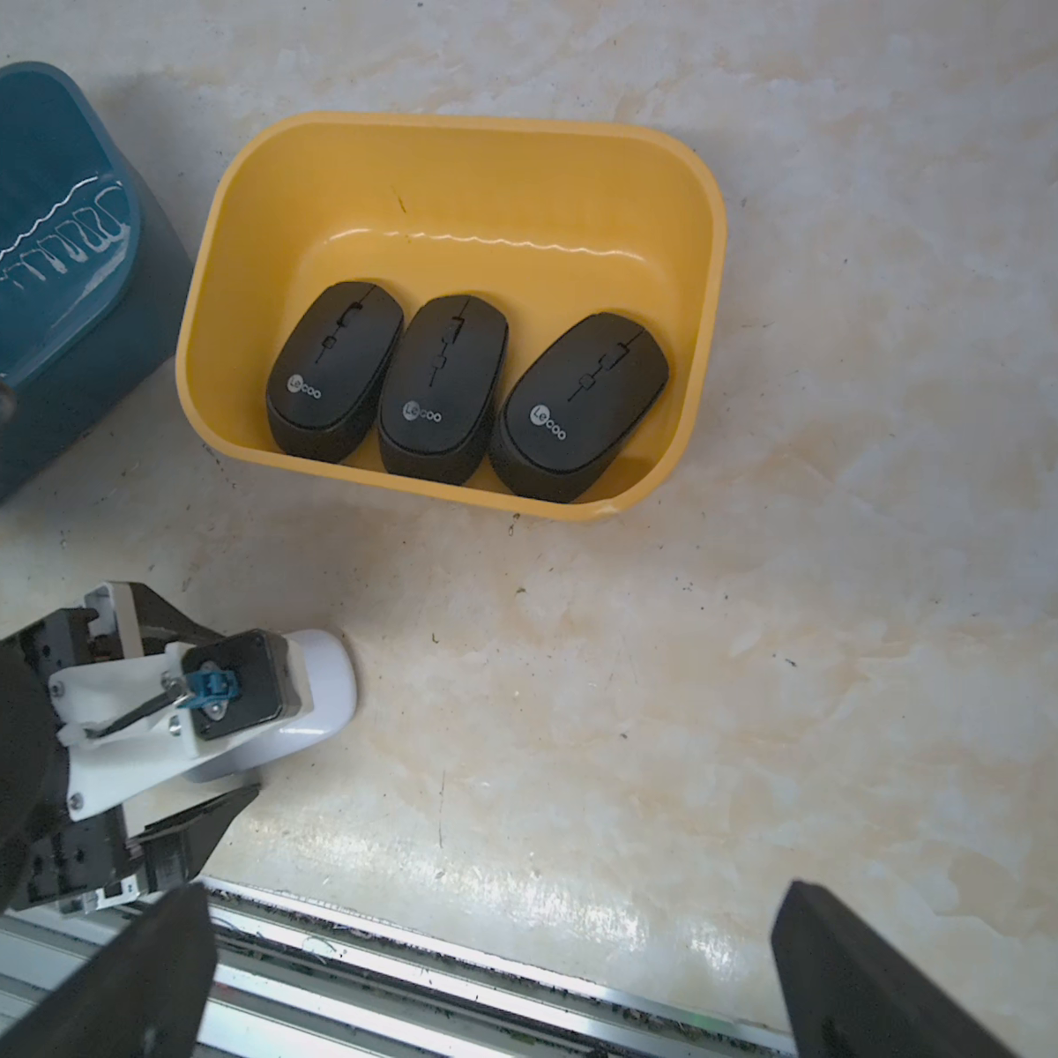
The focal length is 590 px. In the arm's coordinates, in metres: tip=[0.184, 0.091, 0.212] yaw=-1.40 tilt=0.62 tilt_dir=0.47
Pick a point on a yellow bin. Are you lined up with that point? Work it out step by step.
Yellow bin: pixel (560, 218)
Spot straight below the gripper: (586, 718)
Error right in the image ≈ -0.010 m
Error up in the image ≈ 0.237 m
Image right, in the arm's axes = (cos(yaw), sin(yaw)) = (cos(-1.40), sin(-1.40)) = (0.170, -0.985)
Image up, in the arm's axes = (-sin(yaw), cos(yaw)) = (0.985, 0.170)
Move = error right × image right + error up × image up = -0.010 × (0.170, -0.985) + 0.237 × (0.985, 0.170) = (0.232, 0.050) m
Goal = tip + move = (0.184, 0.091) + (0.232, 0.050) = (0.416, 0.141) m
Length of the move = √(0.232² + 0.050²) = 0.237 m
Lined up (within 0.02 m)? 0.237 ≥ 0.02, so no
